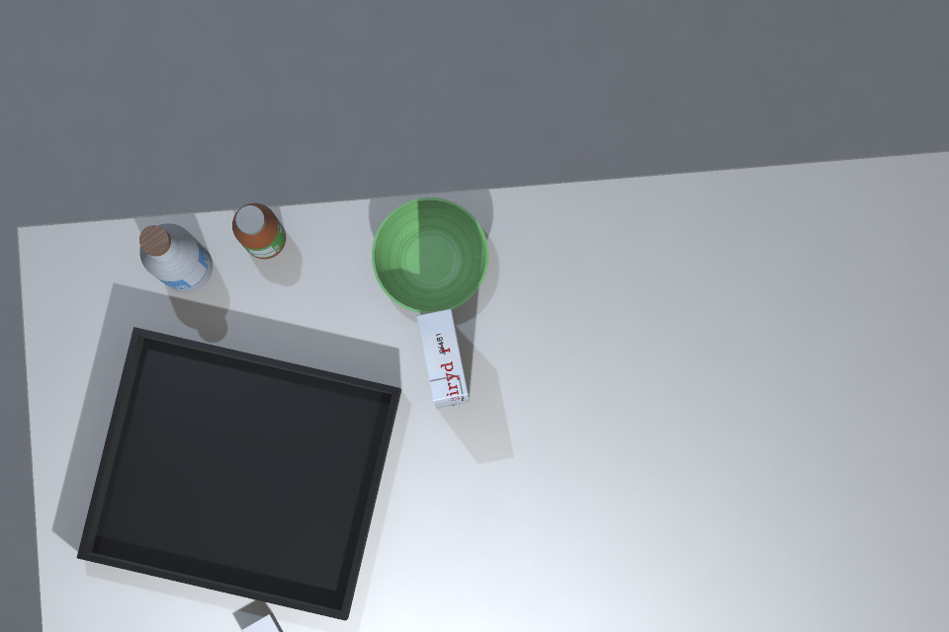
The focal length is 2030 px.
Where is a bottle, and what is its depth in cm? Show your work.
Position in the image: (175, 257)
Edges: (158, 278), (191, 234)
Size in the image = √((191 − 158)² + (278 − 234)²) = 55 px
True size ≈ 5.7 cm
Distance from the camera = focal length × true size / size in the image = 2030 × 5.7 / 55 = 210.4 cm
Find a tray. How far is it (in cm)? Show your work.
Position in the image: (239, 473)
Edges: (105, 442), (374, 504)
Size in the image = √((374 − 105)² + (504 − 442)²) = 276 px
True size ≈ 30.4 cm
Distance from the camera = focal length × true size / size in the image = 2030 × 30.4 / 276 = 223.6 cm
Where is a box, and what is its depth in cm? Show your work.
Position in the image: (443, 358)
Edges: (433, 313), (451, 405)
Size in the image = √((451 − 433)² + (405 − 313)²) = 94 px
True size ≈ 10.4 cm
Distance from the camera = focal length × true size / size in the image = 2030 × 10.4 / 94 = 224.6 cm
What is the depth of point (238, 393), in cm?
227.6
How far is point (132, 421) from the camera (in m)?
2.27
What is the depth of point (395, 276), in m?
2.28
